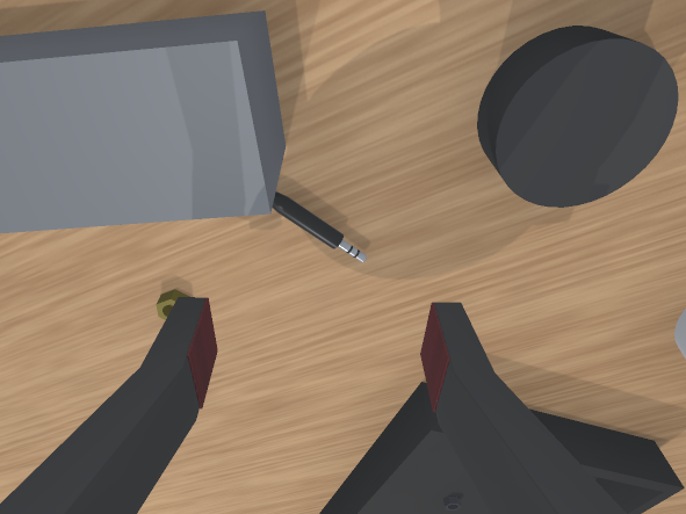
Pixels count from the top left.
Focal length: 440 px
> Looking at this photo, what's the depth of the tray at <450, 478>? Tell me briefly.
Maybe 28.3 centimeters.
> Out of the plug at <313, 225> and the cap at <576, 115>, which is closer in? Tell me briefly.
The cap is nearer the lens.
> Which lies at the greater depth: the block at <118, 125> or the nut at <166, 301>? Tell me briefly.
The nut is further.
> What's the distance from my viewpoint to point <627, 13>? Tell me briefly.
About 13.0 centimeters.
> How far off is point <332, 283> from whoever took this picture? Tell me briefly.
Somewhere near 18.9 centimeters.
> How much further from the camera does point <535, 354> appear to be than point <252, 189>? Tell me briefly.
Looks like 10.8 centimeters.
